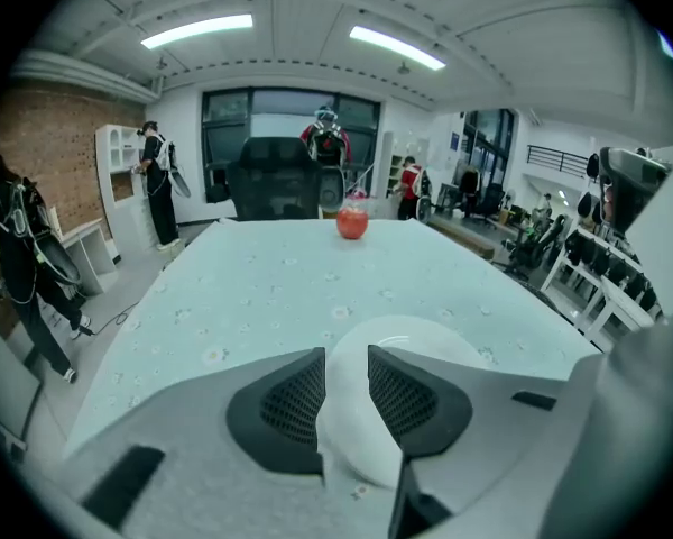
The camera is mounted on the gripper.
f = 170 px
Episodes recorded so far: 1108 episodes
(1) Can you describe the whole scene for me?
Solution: A gripper with dark, textured fingertips reaches over a table with a pale, flowery covering, where a white plate and a red, apple-like object sit. Behind the table is a black office chair, and several people wearing backpack-like gear stand around a bright workshop or office. There are white shelves, large windows and long lights on the ceiling.
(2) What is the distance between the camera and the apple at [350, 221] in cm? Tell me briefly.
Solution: Its depth is about 39.2 centimeters.
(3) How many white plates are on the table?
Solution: There is one white plate on the table.
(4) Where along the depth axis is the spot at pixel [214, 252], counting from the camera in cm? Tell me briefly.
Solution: I'd estimate 31.5 centimeters.
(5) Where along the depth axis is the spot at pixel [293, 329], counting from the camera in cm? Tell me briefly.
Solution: Looks like 18.8 centimeters.
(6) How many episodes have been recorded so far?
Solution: 1108 episodes
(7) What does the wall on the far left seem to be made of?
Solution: Reddish-brown brick
